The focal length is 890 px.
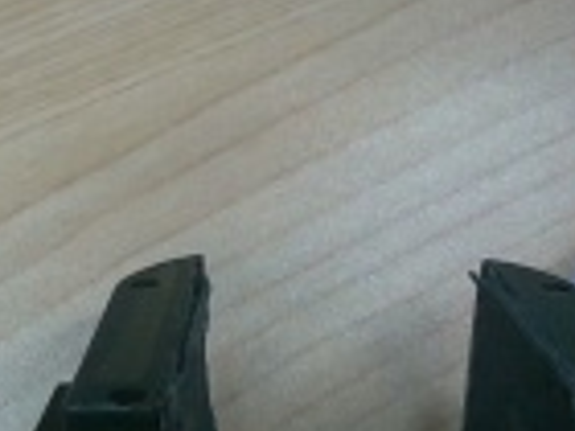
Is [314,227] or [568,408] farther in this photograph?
[314,227]

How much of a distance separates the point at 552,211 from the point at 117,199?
2.42 inches

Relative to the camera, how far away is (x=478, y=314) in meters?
0.09

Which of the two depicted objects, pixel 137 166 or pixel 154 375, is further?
pixel 137 166

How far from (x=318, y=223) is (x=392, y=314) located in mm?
17

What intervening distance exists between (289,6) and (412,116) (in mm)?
28

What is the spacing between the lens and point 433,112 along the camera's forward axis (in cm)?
13.6

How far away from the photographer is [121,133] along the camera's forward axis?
0.13 metres

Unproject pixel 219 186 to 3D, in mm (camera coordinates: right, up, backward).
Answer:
(-10, 4, -127)

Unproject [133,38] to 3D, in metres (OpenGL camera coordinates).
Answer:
(-0.024, 0.027, -0.141)

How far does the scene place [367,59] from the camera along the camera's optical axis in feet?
0.46

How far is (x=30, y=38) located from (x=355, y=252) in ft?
0.20

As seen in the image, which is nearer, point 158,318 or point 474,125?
point 158,318

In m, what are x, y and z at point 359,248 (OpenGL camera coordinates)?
(0.010, -0.005, -0.123)

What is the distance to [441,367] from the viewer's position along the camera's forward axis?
115mm

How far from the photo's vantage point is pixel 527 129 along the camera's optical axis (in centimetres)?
13.5

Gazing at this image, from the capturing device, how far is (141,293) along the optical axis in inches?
3.56

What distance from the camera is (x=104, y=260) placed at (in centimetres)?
12.1

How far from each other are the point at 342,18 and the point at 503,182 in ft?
0.12

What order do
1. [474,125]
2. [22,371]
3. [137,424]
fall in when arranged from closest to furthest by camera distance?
[137,424]
[22,371]
[474,125]

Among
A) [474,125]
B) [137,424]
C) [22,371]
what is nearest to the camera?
[137,424]

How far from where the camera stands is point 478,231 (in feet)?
0.41
